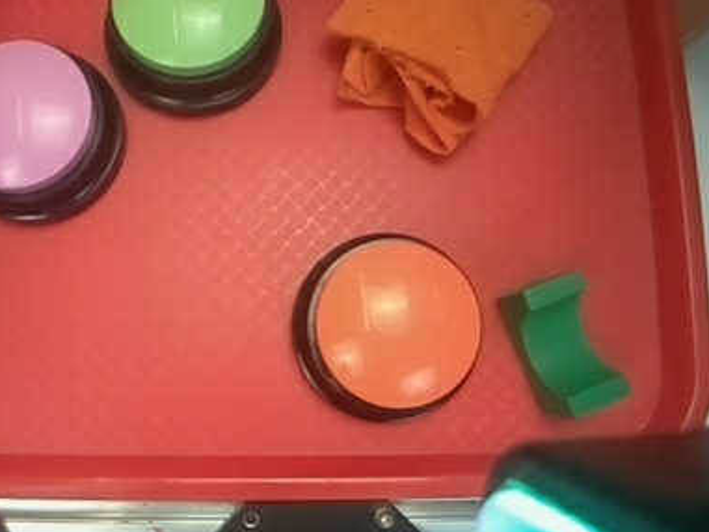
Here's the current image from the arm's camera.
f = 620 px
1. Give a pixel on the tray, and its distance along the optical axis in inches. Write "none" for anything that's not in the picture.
x=181, y=443, 11 inches
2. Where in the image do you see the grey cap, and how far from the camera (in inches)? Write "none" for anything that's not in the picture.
none
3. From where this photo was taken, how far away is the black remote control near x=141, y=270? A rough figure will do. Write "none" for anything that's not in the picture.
none
